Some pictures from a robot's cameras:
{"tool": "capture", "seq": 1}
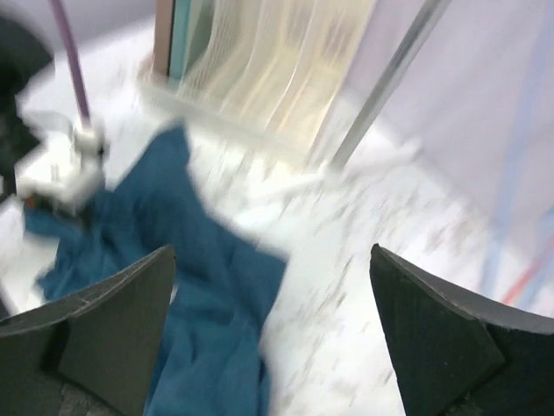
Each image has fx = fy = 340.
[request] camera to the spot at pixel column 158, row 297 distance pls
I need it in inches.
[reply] The camera is 5.0in from the spot at pixel column 158, row 297.
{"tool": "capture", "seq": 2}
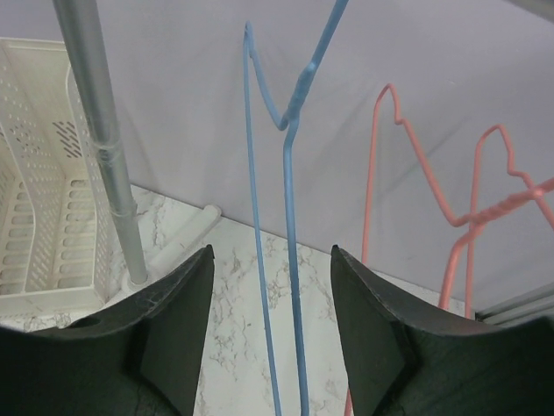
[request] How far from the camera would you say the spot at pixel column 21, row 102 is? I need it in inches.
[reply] That's 17.6in.
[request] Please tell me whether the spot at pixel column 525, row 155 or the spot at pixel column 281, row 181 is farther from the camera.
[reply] The spot at pixel column 281, row 181 sits farther back.
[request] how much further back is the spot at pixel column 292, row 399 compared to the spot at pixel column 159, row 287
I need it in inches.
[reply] It's 16.4in deeper.
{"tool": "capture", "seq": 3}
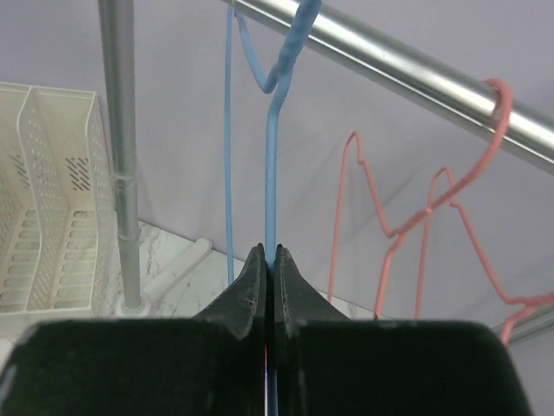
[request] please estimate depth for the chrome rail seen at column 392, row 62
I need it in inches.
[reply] Approximately 6.0in.
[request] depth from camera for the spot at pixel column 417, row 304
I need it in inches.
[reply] I'd estimate 24.7in.
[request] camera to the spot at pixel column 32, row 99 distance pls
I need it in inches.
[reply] That's 18.8in.
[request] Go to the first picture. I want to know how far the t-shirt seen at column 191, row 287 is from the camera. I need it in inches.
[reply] Looks like 20.4in.
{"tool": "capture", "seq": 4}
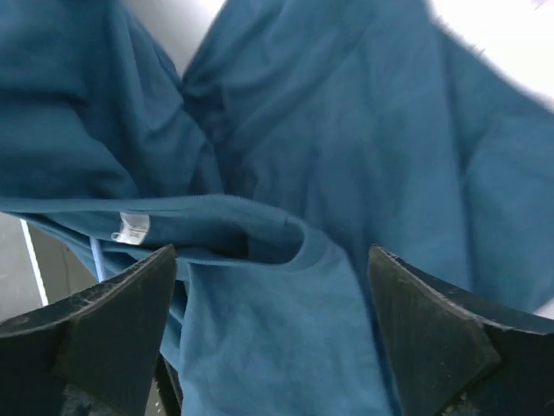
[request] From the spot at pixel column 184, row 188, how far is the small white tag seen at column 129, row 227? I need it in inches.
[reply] Roughly 2.0in in a straight line.
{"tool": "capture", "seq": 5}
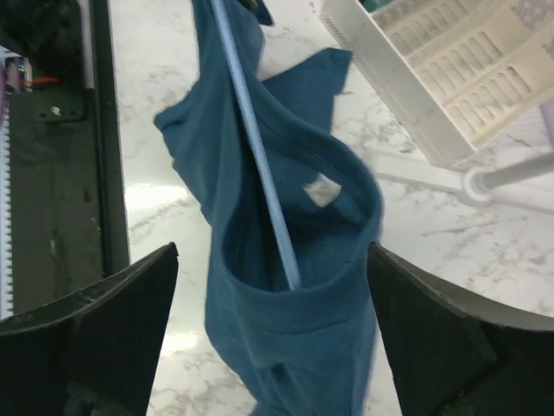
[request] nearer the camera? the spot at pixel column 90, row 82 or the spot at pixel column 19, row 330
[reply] Closer: the spot at pixel column 19, row 330
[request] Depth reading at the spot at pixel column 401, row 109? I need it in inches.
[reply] The spot at pixel column 401, row 109 sits about 21.1in away.
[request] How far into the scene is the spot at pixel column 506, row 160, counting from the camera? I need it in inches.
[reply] The camera is 22.4in from the spot at pixel column 506, row 160.
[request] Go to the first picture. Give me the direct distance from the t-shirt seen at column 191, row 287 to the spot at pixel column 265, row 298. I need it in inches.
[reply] I get 4.6in.
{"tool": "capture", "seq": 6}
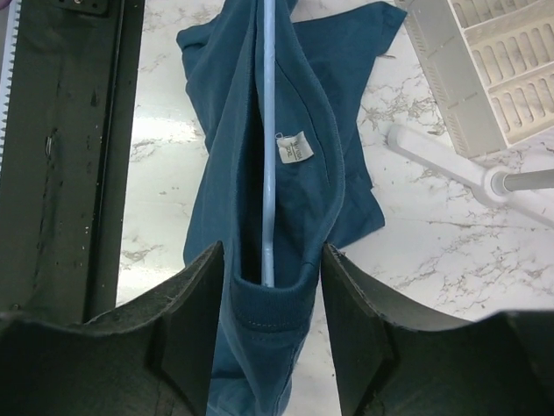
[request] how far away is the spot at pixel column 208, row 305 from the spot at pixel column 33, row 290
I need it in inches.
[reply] They're about 16.5in apart.
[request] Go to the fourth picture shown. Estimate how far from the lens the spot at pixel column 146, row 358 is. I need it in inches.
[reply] Estimated at 4.4in.
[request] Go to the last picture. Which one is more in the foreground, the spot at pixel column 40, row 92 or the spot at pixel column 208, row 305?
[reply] The spot at pixel column 208, row 305 is the nearer one.
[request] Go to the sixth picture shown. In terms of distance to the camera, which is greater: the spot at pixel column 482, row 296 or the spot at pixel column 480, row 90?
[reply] The spot at pixel column 482, row 296, it's more distant.
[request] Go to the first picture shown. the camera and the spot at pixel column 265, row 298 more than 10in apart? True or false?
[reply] True.
